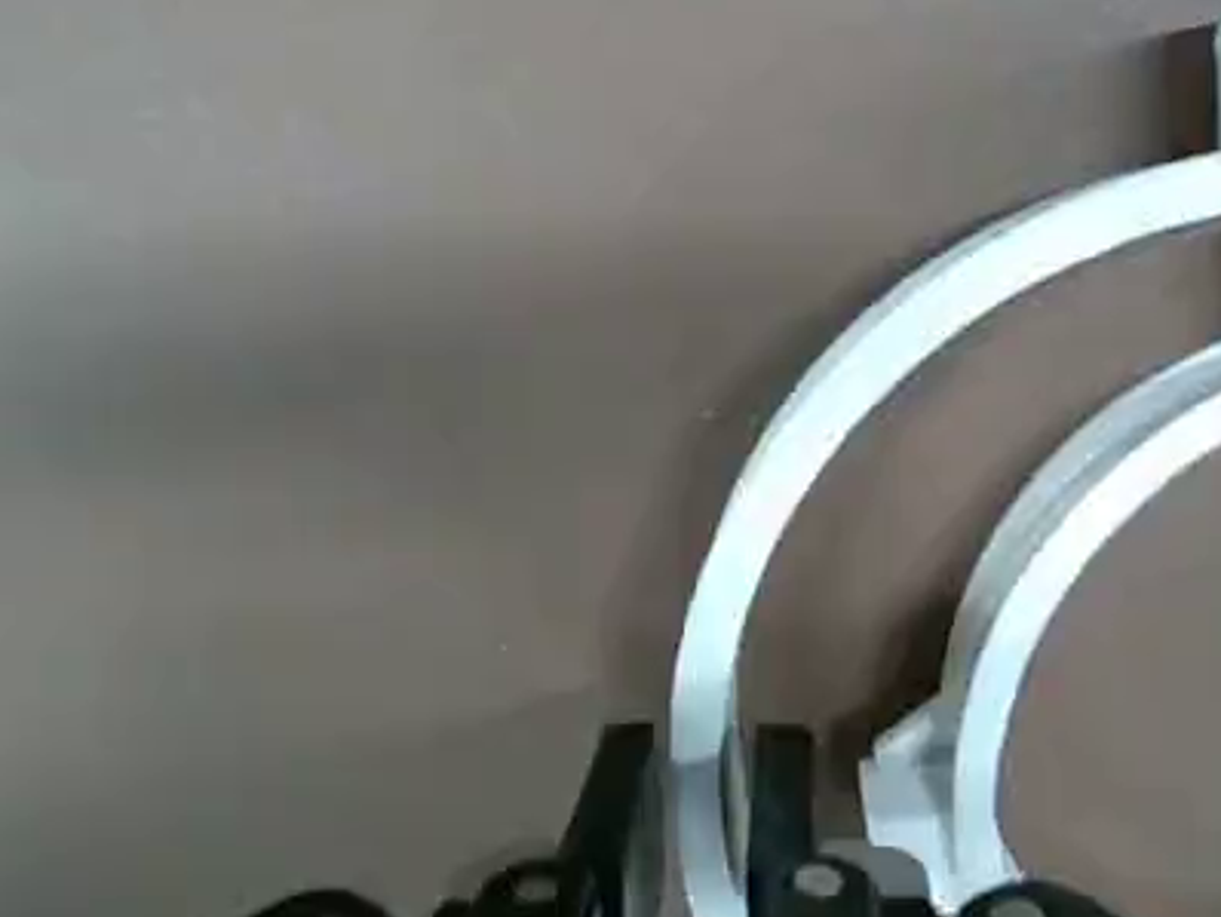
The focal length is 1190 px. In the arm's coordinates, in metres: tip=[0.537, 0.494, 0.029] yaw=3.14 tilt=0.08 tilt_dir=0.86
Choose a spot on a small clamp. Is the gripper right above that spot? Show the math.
Small clamp: pixel (1096, 492)
Where the gripper would land: (715, 776)
Gap right in the image ≈ 0.049 m
Gap up in the image ≈ 0.037 m
Image right, in the arm's axes = (cos(yaw), sin(yaw)) = (cos(3.14), sin(3.14)) = (-1.000, 0.002)
Image up, in the arm's axes = (-sin(yaw), cos(yaw)) = (-0.002, -1.000)
Move = gap right × image right + gap up × image up = 0.049 × (-1.000, 0.002) + 0.037 × (-0.002, -1.000) = (-0.049, -0.037) m
Target = tip + move = (0.537, 0.494) + (-0.049, -0.037) = (0.488, 0.457) m
Distance to move = √((-0.049)² + (-0.037)²) = 0.061 m
Lined up (within 0.02 m)? 0.061 ≥ 0.02, so no
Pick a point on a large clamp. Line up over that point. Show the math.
Large clamp: pixel (882, 369)
Where the gripper would land: (715, 776)
Gap right in the image ≈ 0.022 m
Gap up in the image ≈ 0.054 m
Image right, in the arm's axes = (cos(yaw), sin(yaw)) = (cos(3.14), sin(3.14)) = (-1.000, 0.002)
Image up, in the arm's axes = (-sin(yaw), cos(yaw)) = (-0.002, -1.000)
Move = gap right × image right + gap up × image up = 0.022 × (-1.000, 0.002) + 0.054 × (-0.002, -1.000) = (-0.022, -0.054) m
Target = tip + move = (0.537, 0.494) + (-0.022, -0.054) = (0.515, 0.440) m
Distance to move = √((-0.022)² + (-0.054)²) = 0.058 m
Already lined up (within 0.02 m)? 0.058 ≥ 0.02, so no
